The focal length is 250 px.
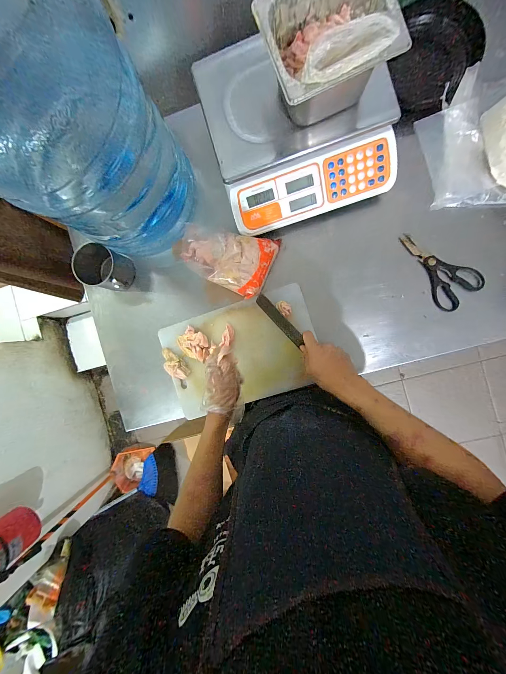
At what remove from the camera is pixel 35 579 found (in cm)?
104.2

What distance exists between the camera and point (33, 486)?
108.9cm

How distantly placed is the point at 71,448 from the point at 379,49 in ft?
5.788

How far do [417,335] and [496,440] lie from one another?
1251 millimetres

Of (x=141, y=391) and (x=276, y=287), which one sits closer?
(x=276, y=287)

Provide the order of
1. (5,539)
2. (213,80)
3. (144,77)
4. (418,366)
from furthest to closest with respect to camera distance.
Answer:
1. (418,366)
2. (5,539)
3. (144,77)
4. (213,80)

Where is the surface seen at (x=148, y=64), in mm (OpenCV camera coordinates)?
(-216, -562, 516)

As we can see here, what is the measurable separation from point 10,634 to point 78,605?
22.9 centimetres

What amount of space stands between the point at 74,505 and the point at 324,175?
1.686 meters

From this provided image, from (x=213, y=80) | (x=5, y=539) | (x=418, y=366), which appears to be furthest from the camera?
(x=418, y=366)

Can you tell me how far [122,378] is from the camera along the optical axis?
0.621 meters

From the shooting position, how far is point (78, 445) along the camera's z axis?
135.1 cm

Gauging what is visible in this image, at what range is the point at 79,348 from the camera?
1.433m

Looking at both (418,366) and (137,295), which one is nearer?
(137,295)

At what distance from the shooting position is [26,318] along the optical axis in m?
1.281

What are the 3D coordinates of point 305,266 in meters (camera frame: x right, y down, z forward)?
(0.116, -0.157, 0.556)

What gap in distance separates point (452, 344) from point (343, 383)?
300 millimetres

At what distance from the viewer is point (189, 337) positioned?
57.5 cm

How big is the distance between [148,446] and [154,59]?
5.445 feet

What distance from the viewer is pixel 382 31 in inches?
12.17

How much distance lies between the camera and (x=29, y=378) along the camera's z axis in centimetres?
120.4

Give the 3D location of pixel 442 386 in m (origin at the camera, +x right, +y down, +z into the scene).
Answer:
(1.003, 0.265, 1.326)

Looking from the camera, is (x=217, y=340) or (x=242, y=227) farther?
(x=217, y=340)
